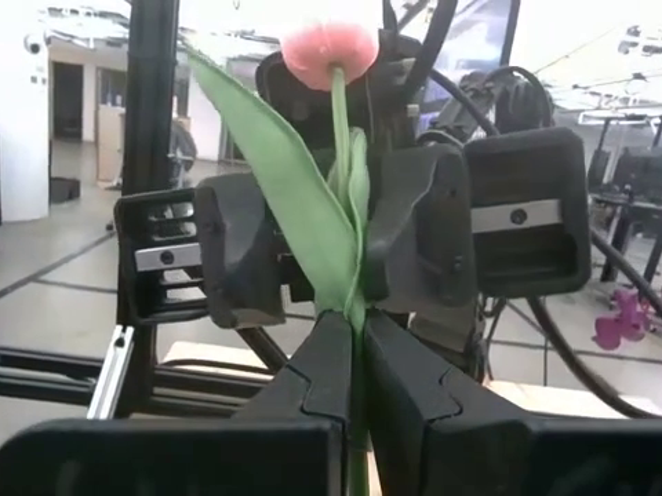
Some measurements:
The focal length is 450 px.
Between point (464, 272) and the pink tulip at (330, 50), what's closest to the camera? Answer in a sentence. Answer: The pink tulip at (330, 50) is closer to the camera.
What distance is there between point (75, 68) and point (374, 124)? Roughly is fine. Tell me briefly. Answer: Just about 548 cm.
Which of the two, point (374, 124) or point (233, 363), is further from the camera? Answer in a sentence. Answer: That would be point (233, 363).
How far back from the lens is point (254, 408)? Roughly is fine. Answer in a sentence. Answer: Point (254, 408) sits about 6 cm away.
